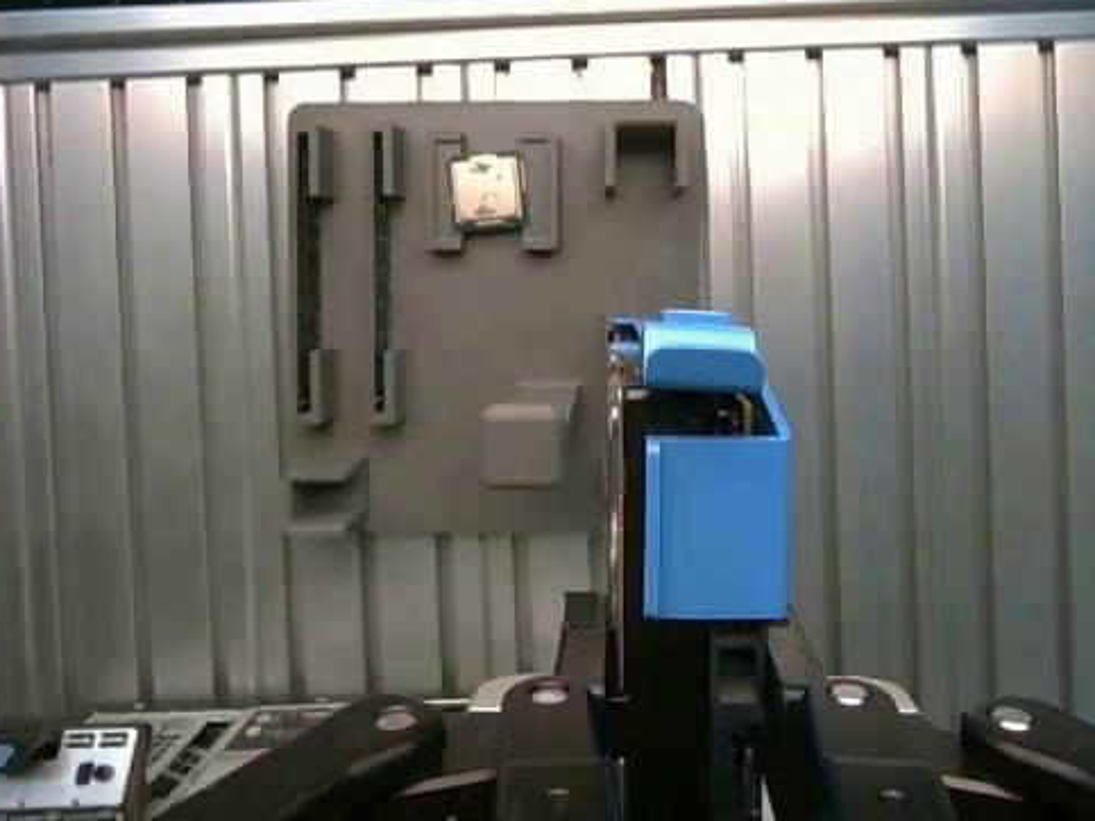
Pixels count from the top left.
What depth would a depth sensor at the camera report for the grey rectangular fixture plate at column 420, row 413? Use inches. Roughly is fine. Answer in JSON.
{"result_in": 18}
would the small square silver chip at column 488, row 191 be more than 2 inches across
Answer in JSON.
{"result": false}
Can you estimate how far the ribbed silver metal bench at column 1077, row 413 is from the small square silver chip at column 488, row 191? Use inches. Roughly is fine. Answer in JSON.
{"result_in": 13}
